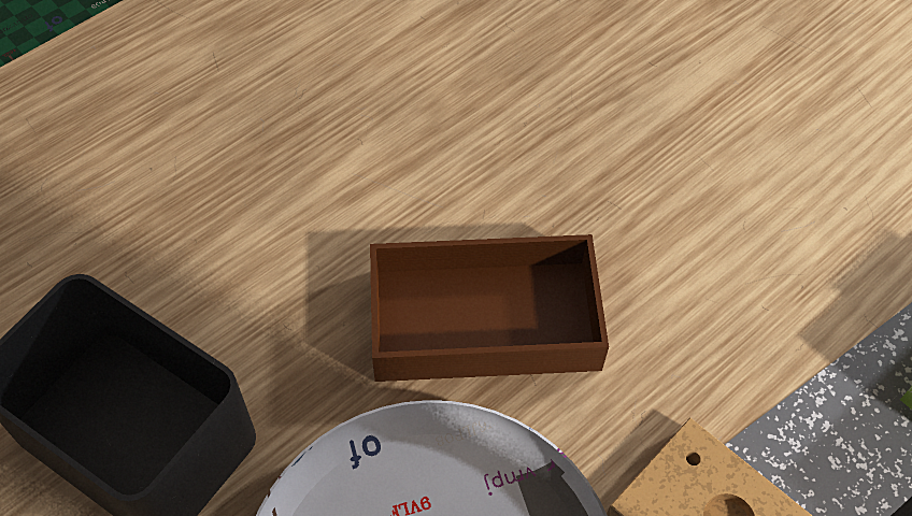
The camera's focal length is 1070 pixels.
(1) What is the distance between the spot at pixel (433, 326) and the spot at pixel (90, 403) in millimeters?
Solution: 157mm
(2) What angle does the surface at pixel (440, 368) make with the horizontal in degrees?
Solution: 90 degrees
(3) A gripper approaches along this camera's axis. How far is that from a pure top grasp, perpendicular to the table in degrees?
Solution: 32 degrees
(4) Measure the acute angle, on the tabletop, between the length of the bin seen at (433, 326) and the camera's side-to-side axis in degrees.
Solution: 3 degrees
